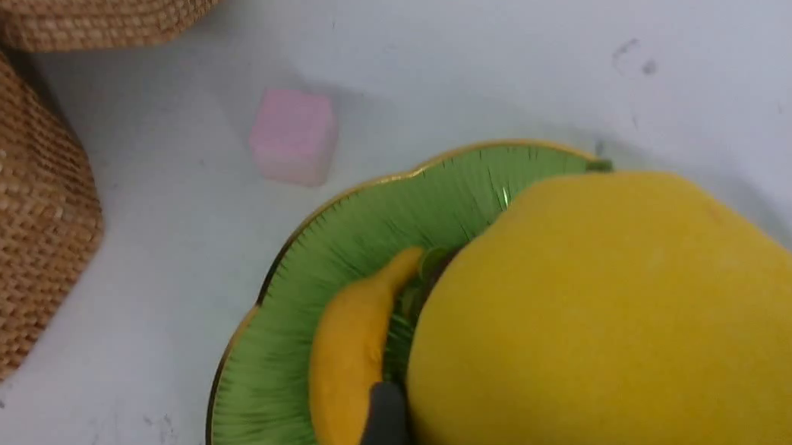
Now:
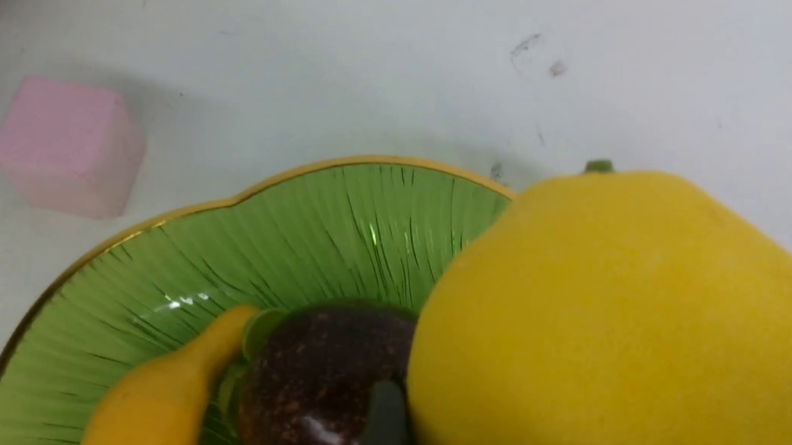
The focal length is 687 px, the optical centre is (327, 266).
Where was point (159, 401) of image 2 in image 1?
[365, 304]
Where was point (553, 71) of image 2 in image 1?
[645, 69]
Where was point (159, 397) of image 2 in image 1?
[364, 302]
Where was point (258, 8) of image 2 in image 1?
[417, 27]
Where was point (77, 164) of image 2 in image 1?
[303, 152]
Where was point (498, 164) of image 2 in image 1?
[600, 143]
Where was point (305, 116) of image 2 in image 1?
[454, 110]
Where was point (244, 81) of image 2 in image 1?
[407, 84]
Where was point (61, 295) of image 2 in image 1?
[300, 238]
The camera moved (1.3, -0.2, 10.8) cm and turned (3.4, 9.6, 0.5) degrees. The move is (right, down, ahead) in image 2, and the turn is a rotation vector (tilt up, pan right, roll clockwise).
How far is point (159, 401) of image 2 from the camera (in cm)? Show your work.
Same point in image 1: (365, 304)
Lens distortion: small
Corrected for the turn = (365, 304) rotated by (-3.4, -9.6, -0.5) degrees = (250, 346)
Parallax in x = 250 - 159 = 91 px
Pixels from centre = 250 - 327 = -77 px
Depth = (focal length * move right - pixels from centre * move ahead) / parallax = (687 * 1.3 - (-77) * 10.8) / 91 = (893.1 - (-831.6)) / 91 = 1724.7 / 91 = 19.0 cm
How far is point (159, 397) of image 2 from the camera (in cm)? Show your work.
Same point in image 1: (364, 302)
Lens distortion: small
Corrected for the turn = (364, 302) rotated by (-3.4, -9.6, -0.5) degrees = (249, 344)
Parallax in x = 249 - 159 = 90 px
Pixels from centre = 249 - 327 = -78 px
Depth = (focal length * move right - pixels from centre * move ahead) / parallax = (687 * 1.3 - (-78) * 10.8) / 90 = (893.1 - (-842.4)) / 90 = 1735.5 / 90 = 19.3 cm
